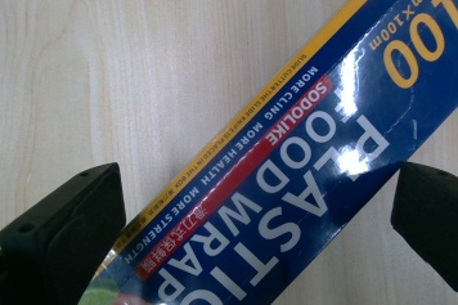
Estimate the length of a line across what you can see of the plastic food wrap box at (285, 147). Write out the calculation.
True size ≈ 5.0 cm
Edge pixels: (244, 107), (353, 214)
Apparent size = √((353 − 244)² + (214 − 107)²) = 153 px
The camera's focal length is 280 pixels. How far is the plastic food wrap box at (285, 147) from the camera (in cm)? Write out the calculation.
Distance = focal length × true size / apparent size = 280 × 5.0 / 153 = 9.2 cm
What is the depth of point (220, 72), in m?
0.149
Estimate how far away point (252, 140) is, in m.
0.088
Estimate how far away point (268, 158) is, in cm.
8.8
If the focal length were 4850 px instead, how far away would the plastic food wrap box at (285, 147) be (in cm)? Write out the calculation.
Distance = focal length × true size / apparent size = 4850 × 5.0 / 153 = 158.5 cm
